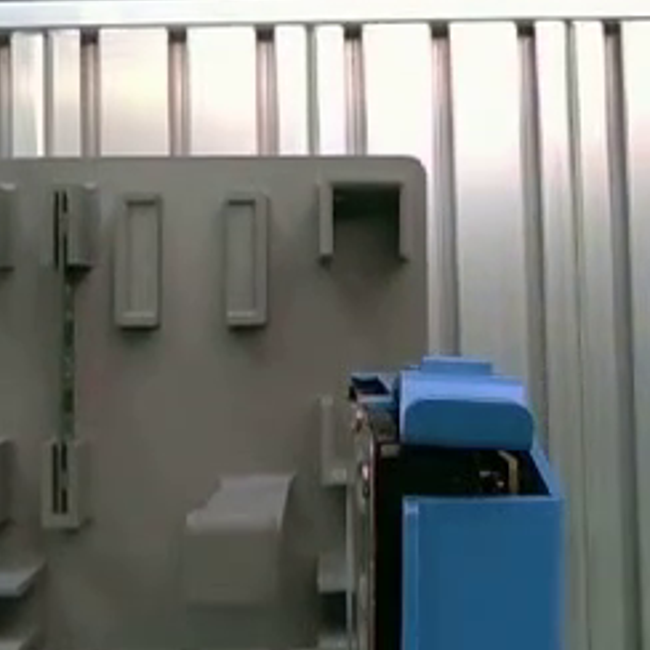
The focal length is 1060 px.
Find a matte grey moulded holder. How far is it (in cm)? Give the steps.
Location: (169, 318)
Opposite edges: (189, 158), (189, 648)
Span in the image = 648 − 158 = 490 px
Physical span ≈ 21.5 cm
Distance = focal length × physical span / span in the image = 1060 × 21.5 / 490 = 46.5 cm
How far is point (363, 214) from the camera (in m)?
0.47
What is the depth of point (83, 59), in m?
0.47
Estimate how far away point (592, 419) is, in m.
0.48
